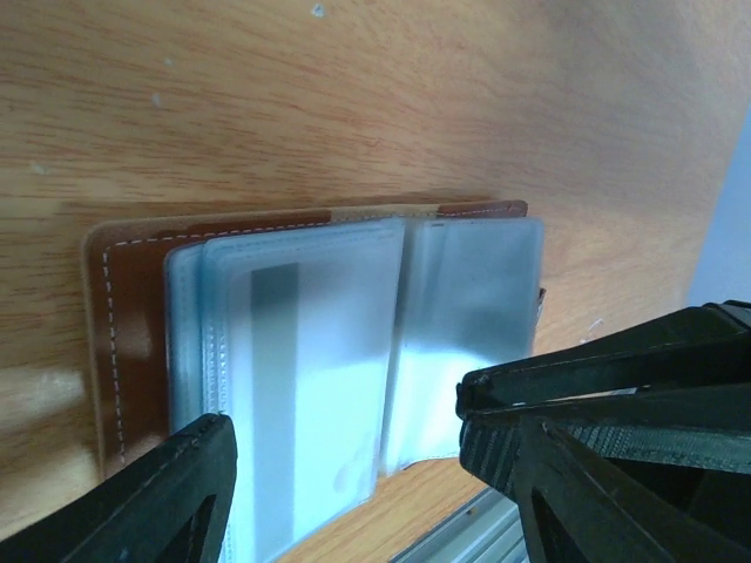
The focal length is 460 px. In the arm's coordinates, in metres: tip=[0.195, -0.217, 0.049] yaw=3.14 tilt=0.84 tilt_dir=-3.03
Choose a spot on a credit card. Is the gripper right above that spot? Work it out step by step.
Credit card: at (277, 352)
Where the gripper would land: (286, 383)
Gap right in the image ~ -0.002 m
Gap up in the image ~ 0.009 m
Image right, in the arm's axes = (cos(yaw), sin(yaw)) = (cos(3.14), sin(3.14)) = (-1.000, 0.002)
Image up, in the arm's axes = (-sin(yaw), cos(yaw)) = (-0.002, -1.000)
Move = gap right * image right + gap up * image up = -0.002 * (-1.000, 0.002) + 0.009 * (-0.002, -1.000) = (0.002, -0.009) m
Target = tip + move = (0.195, -0.217) + (0.002, -0.009) = (0.197, -0.226) m
Length of the move = sqrt(0.002**2 + (-0.009)**2) = 0.009 m
Lined up (within 0.02 m)? 0.009 < 0.02, so yes
